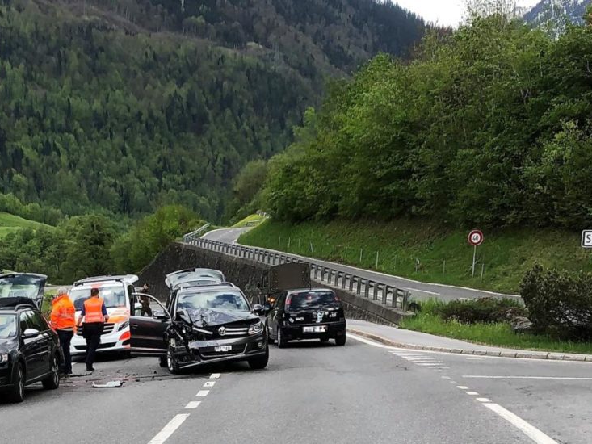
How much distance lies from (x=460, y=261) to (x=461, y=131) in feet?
31.9

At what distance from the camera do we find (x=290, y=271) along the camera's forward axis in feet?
125

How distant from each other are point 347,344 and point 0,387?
13290 millimetres

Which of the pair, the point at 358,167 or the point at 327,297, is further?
the point at 358,167

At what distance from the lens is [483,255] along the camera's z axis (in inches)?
1701

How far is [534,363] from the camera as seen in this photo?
58.7 feet

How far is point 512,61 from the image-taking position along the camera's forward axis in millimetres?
45960

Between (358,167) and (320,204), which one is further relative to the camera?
(320,204)

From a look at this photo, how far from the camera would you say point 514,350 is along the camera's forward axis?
2026 centimetres

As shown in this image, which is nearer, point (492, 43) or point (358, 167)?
point (492, 43)

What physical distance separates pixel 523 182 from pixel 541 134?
9.69 ft

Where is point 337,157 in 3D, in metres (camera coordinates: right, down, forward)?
(3.55, -5.44, 67.55)

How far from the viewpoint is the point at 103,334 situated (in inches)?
826

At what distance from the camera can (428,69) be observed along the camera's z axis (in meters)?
55.9

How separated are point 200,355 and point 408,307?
15706 millimetres

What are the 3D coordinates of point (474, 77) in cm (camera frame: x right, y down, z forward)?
(1149, -929, 5171)

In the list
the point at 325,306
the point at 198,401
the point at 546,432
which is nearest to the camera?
the point at 546,432

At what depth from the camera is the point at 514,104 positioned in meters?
45.2

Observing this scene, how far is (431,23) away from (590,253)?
3717 cm

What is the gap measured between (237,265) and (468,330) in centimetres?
3743

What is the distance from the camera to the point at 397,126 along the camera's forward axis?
56.3m

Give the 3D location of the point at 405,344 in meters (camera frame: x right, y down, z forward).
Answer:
(3.10, 3.49, 22.79)

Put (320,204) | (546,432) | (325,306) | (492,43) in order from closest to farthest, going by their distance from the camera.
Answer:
1. (546,432)
2. (325,306)
3. (492,43)
4. (320,204)
